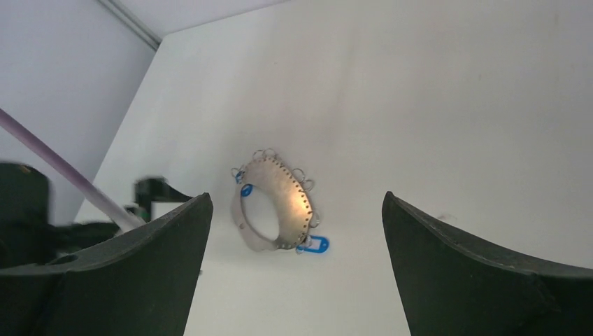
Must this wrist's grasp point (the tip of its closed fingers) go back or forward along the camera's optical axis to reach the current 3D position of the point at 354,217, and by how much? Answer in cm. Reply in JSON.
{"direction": "forward", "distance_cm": 24.2}

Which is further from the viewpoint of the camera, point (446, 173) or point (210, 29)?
point (210, 29)

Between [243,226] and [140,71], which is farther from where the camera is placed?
[140,71]

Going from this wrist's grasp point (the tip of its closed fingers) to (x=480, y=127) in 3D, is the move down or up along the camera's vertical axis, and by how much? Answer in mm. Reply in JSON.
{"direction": "up", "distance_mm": 66}

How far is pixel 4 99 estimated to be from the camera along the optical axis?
24.92 inches

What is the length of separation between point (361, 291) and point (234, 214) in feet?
0.756

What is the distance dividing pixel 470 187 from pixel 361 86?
0.223m

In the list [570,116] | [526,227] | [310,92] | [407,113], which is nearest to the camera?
[526,227]

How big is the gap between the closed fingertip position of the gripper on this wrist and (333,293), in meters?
0.257

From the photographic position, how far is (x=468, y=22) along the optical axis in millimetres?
432

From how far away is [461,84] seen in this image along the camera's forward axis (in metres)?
0.399

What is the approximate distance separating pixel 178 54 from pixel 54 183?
17.12 inches

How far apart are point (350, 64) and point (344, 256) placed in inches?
12.27

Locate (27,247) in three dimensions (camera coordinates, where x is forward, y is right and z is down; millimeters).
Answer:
(210, -191, 56)

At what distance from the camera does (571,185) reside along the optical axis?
0.301 meters

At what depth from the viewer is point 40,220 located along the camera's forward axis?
0.212 m

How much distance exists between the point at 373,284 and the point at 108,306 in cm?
32.5

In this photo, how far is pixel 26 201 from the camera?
0.204 meters

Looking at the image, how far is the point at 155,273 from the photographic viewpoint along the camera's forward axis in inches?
3.57

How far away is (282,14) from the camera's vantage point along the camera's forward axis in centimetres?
65.0

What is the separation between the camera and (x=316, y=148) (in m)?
0.464

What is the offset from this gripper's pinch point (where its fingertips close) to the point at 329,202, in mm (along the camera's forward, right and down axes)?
(268, 43, 31)

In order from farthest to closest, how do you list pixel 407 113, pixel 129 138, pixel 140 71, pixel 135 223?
pixel 140 71 > pixel 129 138 > pixel 407 113 > pixel 135 223

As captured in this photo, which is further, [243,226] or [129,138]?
[129,138]

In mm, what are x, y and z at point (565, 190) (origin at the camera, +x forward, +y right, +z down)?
(302, 270, 23)

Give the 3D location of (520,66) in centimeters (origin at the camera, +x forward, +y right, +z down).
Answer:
(37.3, 27.7, -12.7)

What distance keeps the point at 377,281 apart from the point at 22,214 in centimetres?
32.9
